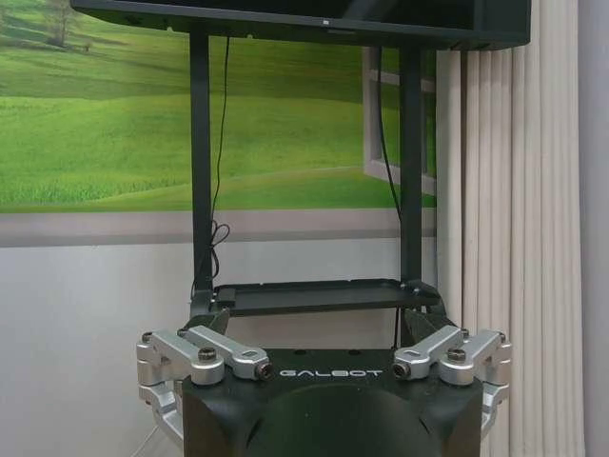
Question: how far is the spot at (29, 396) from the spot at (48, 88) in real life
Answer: around 31.0in

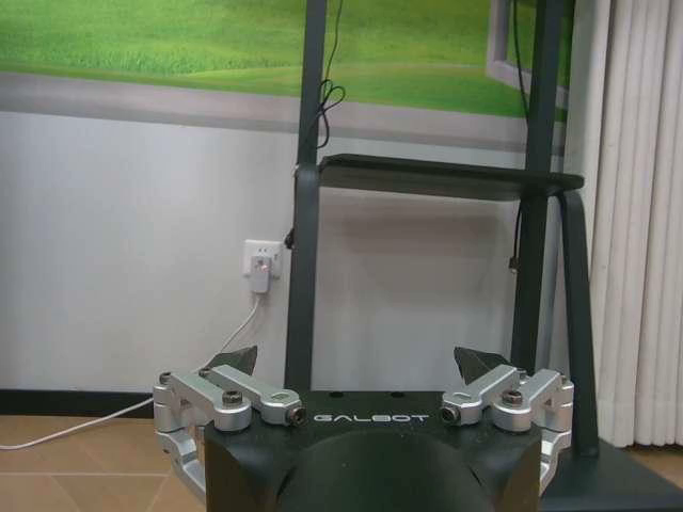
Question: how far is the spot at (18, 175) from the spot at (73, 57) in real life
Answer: around 11.5in

